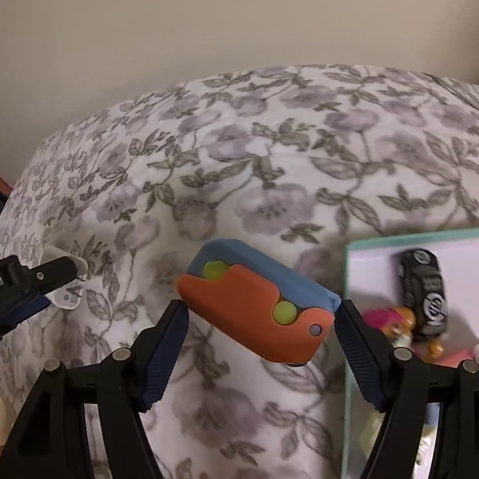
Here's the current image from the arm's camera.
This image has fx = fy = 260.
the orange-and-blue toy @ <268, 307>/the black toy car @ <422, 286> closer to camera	The orange-and-blue toy
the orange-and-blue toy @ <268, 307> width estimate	40 mm
